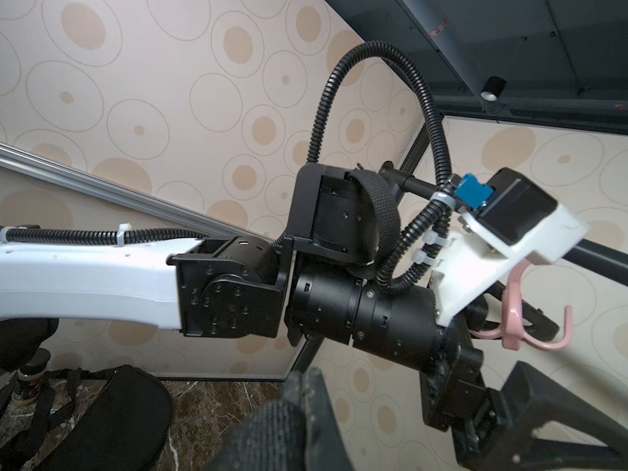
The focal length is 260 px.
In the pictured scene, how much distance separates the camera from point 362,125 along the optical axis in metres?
0.70

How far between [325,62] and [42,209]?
63.9 centimetres

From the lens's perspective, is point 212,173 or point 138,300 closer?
point 138,300

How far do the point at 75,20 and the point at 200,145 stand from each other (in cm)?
24.7

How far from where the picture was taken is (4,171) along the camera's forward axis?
0.44 m

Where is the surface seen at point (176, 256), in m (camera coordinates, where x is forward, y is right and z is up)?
(0.175, -0.094, -0.013)

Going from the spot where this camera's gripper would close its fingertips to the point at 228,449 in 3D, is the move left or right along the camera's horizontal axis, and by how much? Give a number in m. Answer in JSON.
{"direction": "left", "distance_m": 0.016}

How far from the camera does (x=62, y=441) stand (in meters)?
0.47

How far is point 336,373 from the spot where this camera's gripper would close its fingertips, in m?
0.84

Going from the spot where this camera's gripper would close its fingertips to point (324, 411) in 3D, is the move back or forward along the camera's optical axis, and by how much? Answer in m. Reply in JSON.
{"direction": "back", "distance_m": 0.021}

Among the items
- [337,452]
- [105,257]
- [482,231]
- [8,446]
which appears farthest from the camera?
[8,446]

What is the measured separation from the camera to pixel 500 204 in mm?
146

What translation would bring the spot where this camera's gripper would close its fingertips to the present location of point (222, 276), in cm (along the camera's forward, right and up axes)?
(7.8, -5.8, 2.5)

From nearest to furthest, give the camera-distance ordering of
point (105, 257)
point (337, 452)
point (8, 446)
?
1. point (337, 452)
2. point (105, 257)
3. point (8, 446)

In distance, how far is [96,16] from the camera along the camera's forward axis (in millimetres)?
410

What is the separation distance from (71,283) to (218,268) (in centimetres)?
10.6

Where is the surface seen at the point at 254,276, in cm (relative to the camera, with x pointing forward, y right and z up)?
(17.7, -4.1, -2.6)

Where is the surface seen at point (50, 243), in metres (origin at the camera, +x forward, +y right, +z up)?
(0.190, -0.199, -0.006)

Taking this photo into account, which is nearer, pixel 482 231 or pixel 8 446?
pixel 482 231

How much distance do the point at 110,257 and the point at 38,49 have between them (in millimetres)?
469

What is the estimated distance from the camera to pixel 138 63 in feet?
1.49

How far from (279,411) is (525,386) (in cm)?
13.1

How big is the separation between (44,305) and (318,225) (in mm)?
204

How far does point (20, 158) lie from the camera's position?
0.42 m

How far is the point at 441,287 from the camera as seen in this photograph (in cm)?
18.5

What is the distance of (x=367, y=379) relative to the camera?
0.75 metres
